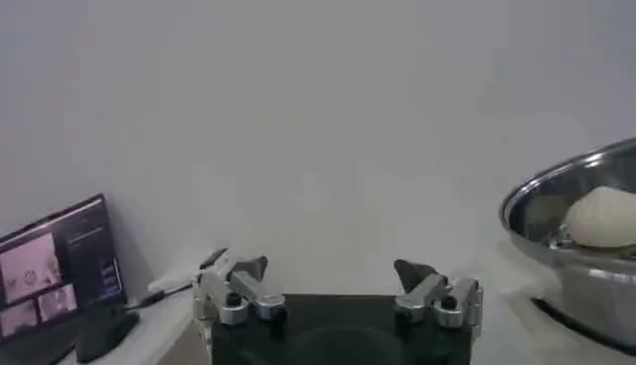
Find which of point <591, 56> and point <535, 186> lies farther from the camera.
point <591, 56>
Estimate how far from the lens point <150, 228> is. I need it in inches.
30.2 in from the camera.
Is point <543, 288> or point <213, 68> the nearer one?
Point <543, 288>, I think.
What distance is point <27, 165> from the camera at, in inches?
I'd estimate 31.2 in.
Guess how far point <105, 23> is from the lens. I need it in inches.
The depth is 27.8 in.
